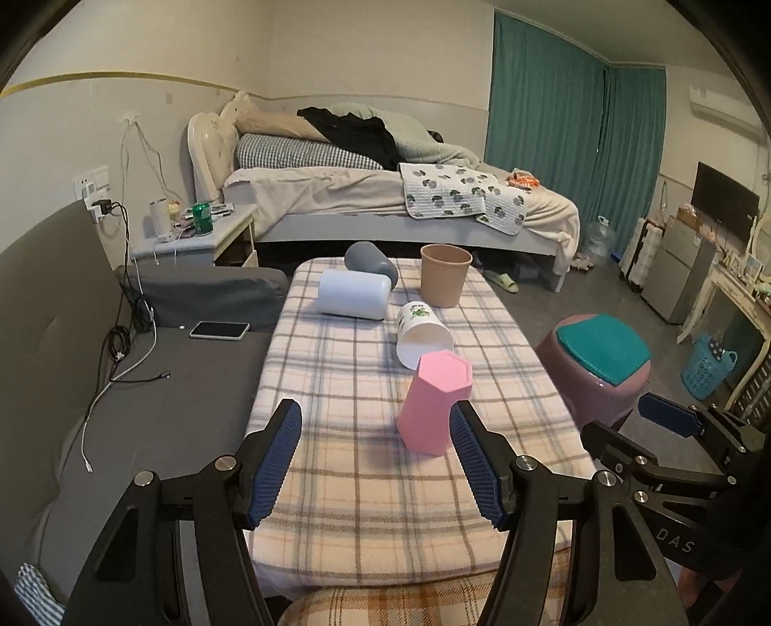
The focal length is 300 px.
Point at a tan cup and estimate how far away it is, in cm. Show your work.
Location: (444, 281)
Endpoints: (420, 275), (465, 277)
Size in the image = √((465 − 420)² + (277 − 275)²) = 45 px
Actual size ≈ 7.7 cm
Distance from the camera = focal length × actual size / size in the image = 300 × 7.7 / 45 = 51.3 cm
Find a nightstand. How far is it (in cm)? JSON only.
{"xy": [202, 241], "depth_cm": 83.7}
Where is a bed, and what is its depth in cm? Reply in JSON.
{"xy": [385, 192], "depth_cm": 132.0}
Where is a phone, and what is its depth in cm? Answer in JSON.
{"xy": [219, 330], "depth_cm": 72.2}
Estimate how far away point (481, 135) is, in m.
2.326
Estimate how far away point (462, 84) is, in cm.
198.3
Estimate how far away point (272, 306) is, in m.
0.739
